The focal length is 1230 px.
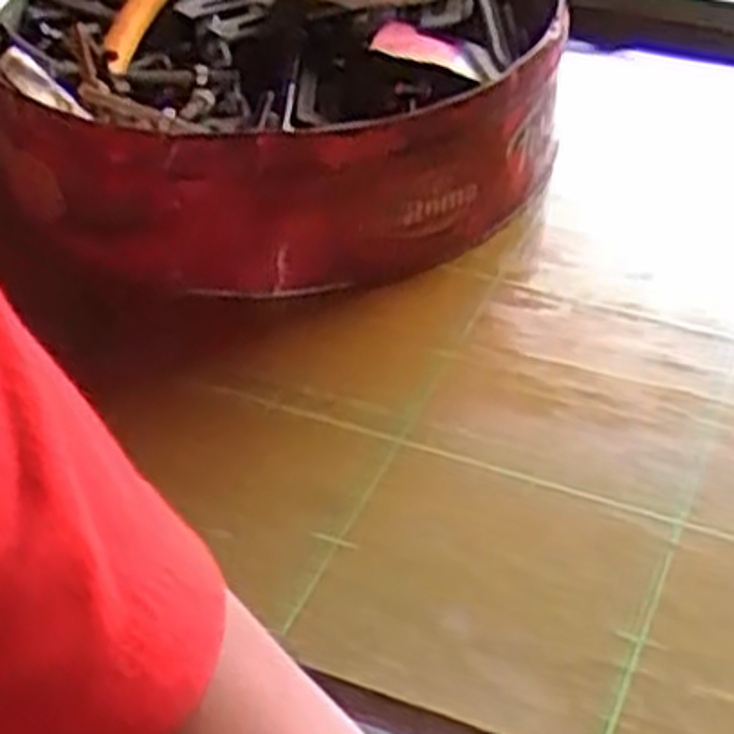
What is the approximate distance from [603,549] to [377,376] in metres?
0.112

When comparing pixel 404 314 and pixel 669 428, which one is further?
pixel 404 314

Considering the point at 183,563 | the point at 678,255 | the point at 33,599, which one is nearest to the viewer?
the point at 33,599

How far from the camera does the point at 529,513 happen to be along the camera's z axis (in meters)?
0.412

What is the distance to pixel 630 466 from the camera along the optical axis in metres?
0.422

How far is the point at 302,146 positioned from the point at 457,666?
198 mm

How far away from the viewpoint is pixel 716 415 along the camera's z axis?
1.434 ft

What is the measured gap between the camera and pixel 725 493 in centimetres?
41.1

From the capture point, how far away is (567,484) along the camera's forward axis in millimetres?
420

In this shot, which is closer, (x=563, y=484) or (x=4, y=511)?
(x=4, y=511)

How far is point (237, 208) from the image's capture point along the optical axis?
0.475 m

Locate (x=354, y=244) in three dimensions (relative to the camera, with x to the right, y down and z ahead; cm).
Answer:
(-0.5, -5.0, 49.8)

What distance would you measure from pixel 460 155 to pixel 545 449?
12.1 cm

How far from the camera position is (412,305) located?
0.492 metres

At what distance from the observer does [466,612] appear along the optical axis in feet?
1.250

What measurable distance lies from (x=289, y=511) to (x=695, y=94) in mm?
431

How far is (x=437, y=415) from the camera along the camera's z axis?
0.445 m

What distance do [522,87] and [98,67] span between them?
0.176 meters

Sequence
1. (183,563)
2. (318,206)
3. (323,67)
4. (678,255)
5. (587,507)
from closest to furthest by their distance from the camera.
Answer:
1. (183,563)
2. (587,507)
3. (318,206)
4. (323,67)
5. (678,255)

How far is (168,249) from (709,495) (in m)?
0.230

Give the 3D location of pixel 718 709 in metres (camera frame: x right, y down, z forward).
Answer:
(0.101, 0.099, 0.350)

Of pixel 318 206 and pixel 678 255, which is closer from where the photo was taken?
pixel 318 206

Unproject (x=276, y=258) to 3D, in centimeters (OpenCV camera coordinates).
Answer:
(-3.7, -4.5, 50.8)
